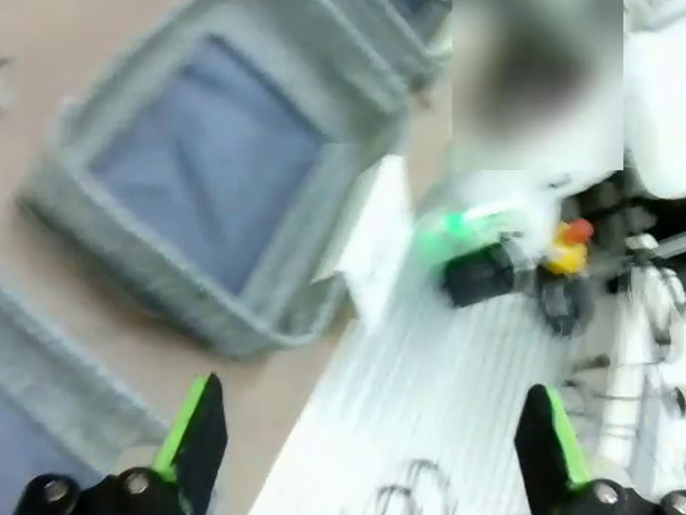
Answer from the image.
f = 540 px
* **depth to point (x=39, y=275):** 34 centimeters.
* **point (x=561, y=366) behind point (x=3, y=302) (depth):** 68 centimeters.
* **point (x=307, y=372) camera depth:** 46 centimeters.
* **lens-to-point (x=506, y=233) distance:** 83 centimeters.
* **more distant of point (x=355, y=388) / point (x=43, y=72):** Point (x=355, y=388).
